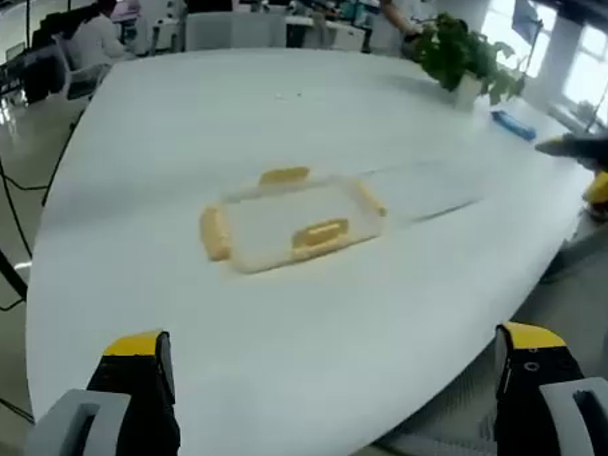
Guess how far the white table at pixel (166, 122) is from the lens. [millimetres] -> About 442 millimetres from the camera.
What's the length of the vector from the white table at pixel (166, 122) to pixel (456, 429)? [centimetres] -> Around 57.9 centimetres, point to point.
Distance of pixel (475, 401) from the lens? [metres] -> The camera is 0.179 metres from pixel (475, 401).
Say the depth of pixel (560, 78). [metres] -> 2.506 metres.
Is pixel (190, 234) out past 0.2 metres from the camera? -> yes
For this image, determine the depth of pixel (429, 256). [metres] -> 0.296 metres.
